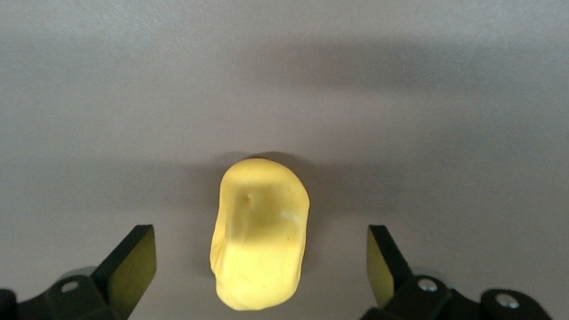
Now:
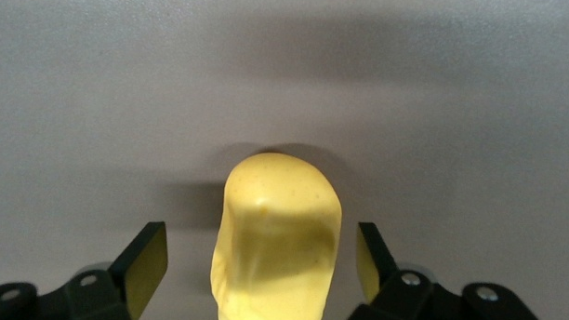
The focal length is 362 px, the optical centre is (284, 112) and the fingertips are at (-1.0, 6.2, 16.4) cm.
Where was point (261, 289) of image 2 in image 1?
[248, 261]
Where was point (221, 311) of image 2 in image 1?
[218, 280]
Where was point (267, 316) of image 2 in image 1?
[252, 282]
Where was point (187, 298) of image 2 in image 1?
[189, 278]
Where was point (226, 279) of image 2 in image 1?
[221, 255]
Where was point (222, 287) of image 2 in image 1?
[218, 262]
